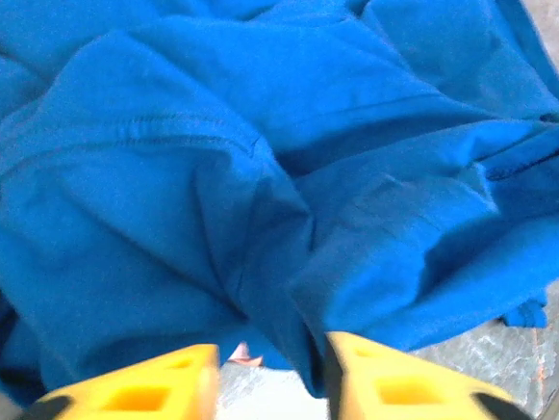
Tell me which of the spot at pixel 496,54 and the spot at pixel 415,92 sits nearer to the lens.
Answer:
spot at pixel 415,92
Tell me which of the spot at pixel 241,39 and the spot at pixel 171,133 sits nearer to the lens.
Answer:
spot at pixel 171,133
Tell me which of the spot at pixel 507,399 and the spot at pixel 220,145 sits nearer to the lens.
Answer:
spot at pixel 507,399
